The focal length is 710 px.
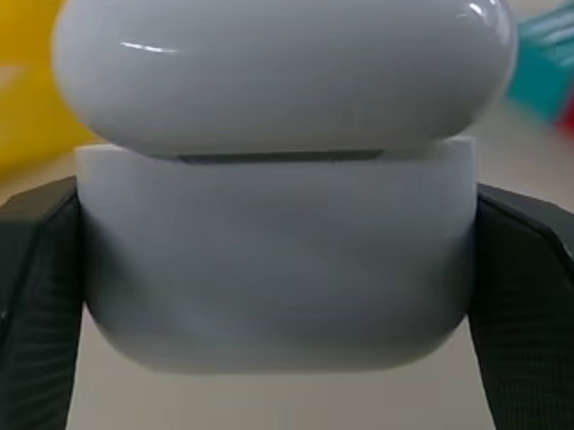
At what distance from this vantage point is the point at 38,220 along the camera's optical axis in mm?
78

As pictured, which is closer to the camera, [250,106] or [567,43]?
[250,106]

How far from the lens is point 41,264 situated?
2.92 inches

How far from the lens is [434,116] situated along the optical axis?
80 millimetres

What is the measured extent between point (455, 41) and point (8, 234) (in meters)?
0.053

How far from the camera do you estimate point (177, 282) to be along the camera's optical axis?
0.085 metres

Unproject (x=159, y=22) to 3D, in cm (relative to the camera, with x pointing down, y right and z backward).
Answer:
(-2.1, -1.4, -7.5)

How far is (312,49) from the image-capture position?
76 millimetres

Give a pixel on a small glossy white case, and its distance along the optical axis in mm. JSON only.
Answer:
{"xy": [284, 163], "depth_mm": 84}

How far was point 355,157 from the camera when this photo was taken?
0.085 meters

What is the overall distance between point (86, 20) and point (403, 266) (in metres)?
0.047

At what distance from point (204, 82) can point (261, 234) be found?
0.065ft

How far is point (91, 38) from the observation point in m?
0.076

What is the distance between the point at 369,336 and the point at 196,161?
1.18 inches

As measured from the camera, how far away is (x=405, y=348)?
9.0 cm

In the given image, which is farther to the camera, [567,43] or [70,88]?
[567,43]

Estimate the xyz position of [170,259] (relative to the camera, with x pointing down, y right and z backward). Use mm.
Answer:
(5, -14, -85)

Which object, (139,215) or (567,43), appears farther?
(567,43)
